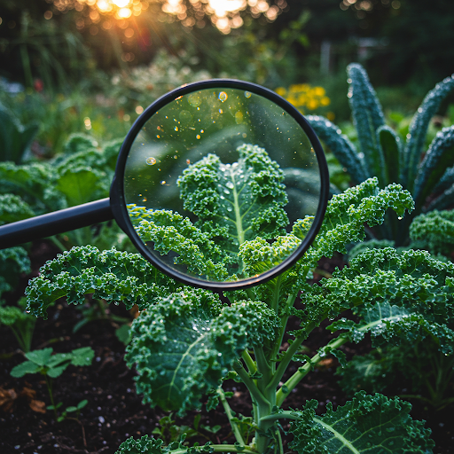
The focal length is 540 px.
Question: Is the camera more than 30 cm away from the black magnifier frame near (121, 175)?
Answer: No

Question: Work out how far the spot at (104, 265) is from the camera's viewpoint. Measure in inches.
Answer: 10.4 in

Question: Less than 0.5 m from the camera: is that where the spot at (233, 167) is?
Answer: Yes

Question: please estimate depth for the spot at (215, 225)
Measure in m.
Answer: 0.286 m

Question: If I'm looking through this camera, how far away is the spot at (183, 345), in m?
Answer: 0.226 m

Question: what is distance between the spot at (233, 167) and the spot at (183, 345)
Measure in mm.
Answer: 119 mm

